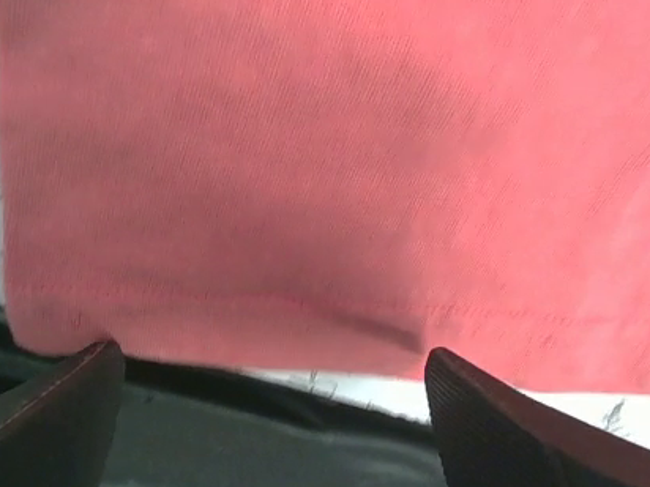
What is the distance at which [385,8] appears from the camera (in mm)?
112

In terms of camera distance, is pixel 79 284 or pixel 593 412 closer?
pixel 79 284

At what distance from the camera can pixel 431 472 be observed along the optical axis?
0.648 ft

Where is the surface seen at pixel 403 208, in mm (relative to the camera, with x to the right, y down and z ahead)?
(17, -7, 137)

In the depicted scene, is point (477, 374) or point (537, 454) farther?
point (477, 374)

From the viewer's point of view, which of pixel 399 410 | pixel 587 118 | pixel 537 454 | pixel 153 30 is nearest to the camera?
pixel 537 454

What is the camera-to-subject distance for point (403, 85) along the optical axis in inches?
4.74

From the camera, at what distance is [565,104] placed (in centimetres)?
12.7

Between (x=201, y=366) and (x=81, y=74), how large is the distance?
0.08m

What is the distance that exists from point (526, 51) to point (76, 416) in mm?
109

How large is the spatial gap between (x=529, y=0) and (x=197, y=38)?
59mm

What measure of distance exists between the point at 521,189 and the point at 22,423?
0.11 meters

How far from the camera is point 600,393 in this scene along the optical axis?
18.3cm

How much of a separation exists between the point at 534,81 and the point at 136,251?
8.8 cm

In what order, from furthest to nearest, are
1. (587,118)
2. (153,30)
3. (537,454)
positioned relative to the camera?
(587,118) → (153,30) → (537,454)

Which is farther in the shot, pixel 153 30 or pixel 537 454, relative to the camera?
pixel 153 30

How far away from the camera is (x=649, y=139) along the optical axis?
134 mm

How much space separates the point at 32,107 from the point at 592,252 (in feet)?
0.41

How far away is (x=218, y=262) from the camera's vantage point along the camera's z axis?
0.14 meters

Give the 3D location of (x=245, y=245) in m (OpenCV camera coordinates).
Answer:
(-0.018, 0.000, 0.137)

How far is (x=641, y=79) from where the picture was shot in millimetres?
126

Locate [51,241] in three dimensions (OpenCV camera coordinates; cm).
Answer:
(-5.9, 0.0, 13.0)

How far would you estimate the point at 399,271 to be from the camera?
0.15 meters
